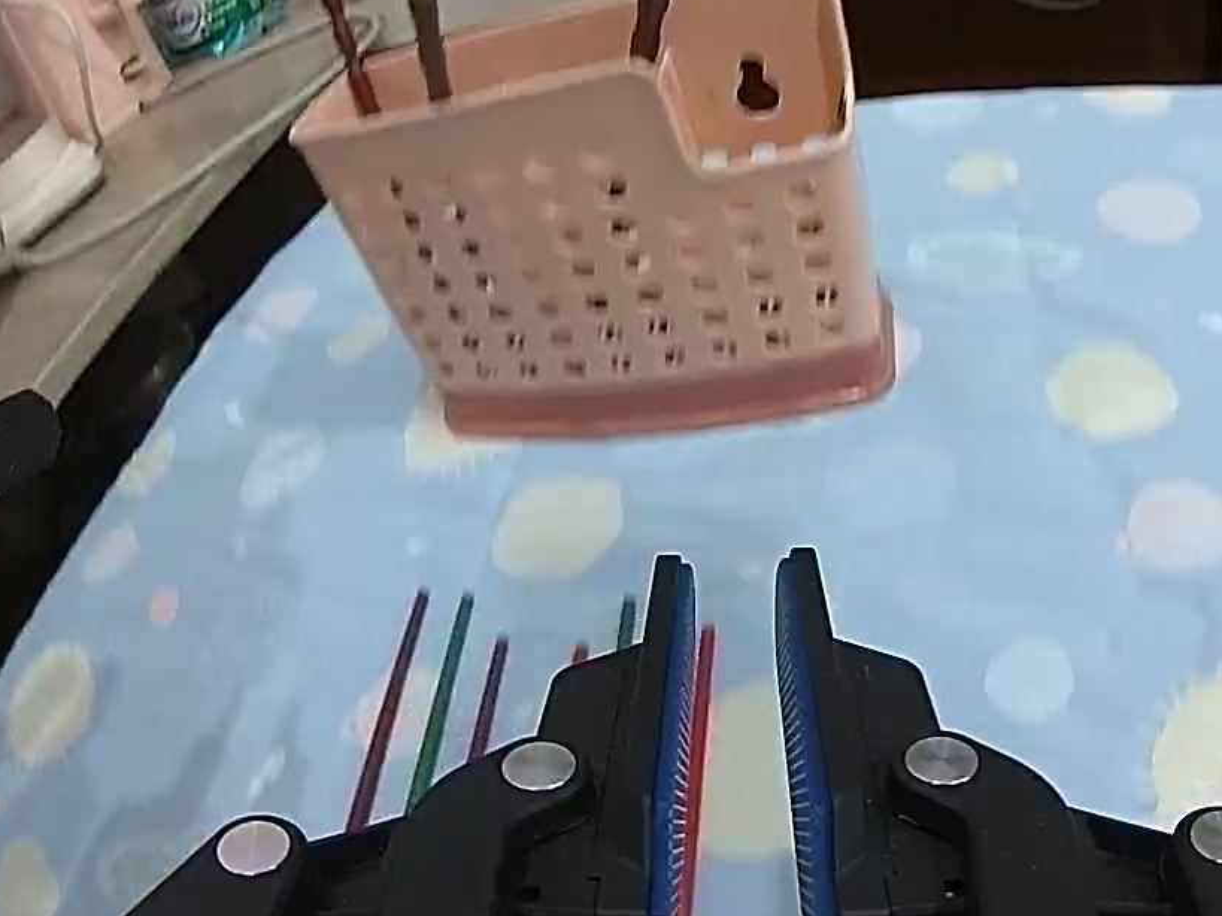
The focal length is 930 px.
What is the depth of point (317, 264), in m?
0.517
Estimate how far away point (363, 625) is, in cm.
31.1
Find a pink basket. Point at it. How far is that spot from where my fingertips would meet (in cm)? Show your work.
Where the fingertips would meet: at (739, 613), depth ≈ 12.9 cm
Pink basket: at (596, 240), depth ≈ 29.7 cm
Ahead = object depth - fingertip depth = 29.7 - 12.9 = 16.8 cm
Right of the fingertips ≈ -4.5 cm
Down from the fingertips ≈ -7.5 cm
Distance = √(ahead² + right² + down²) = √(16.8² + (-4.5)² + (-7.5)²) = 18.9 cm
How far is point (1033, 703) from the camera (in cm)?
23.6
